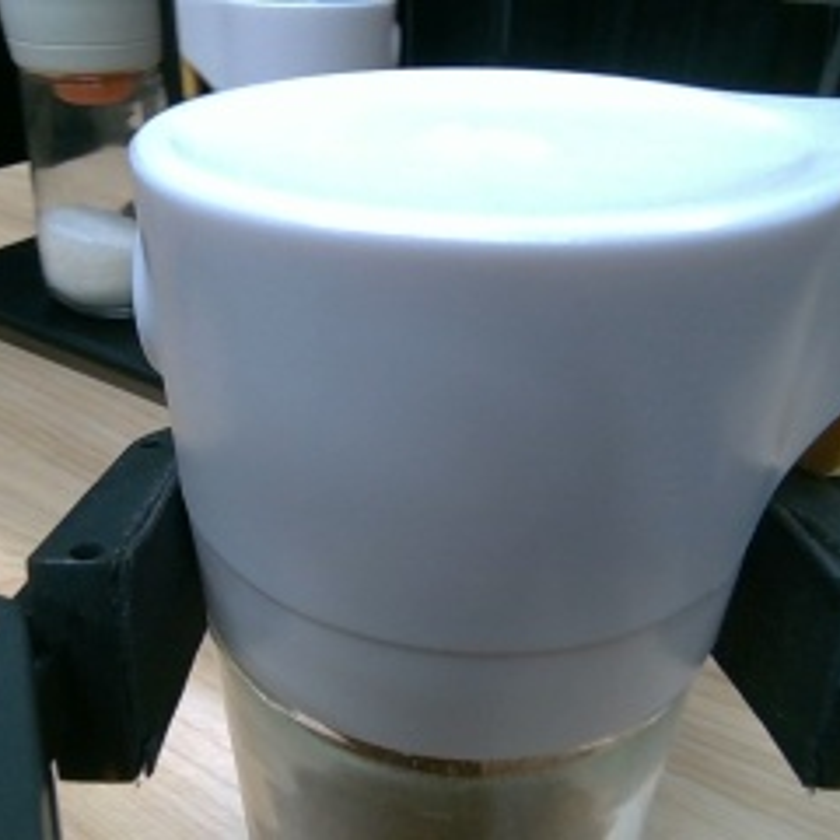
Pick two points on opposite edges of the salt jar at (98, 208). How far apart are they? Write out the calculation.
Physical size ≈ 9.4 cm
Endpoints: (91, 75), (104, 316)
Size in pixels = sqrt((104 - 91)^2 + (316 - 75)^2) = 241 px
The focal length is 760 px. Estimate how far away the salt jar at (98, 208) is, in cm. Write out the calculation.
Depth = focal length * physical size / size in pixels = 760 * 9.4 / 241 = 29.6 cm
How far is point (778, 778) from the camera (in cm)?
16.8
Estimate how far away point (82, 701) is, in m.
0.068
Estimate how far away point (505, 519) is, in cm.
4.9
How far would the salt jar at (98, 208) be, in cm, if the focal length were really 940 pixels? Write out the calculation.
Depth = focal length * physical size / size in pixels = 940 * 9.4 / 241 = 36.7 cm
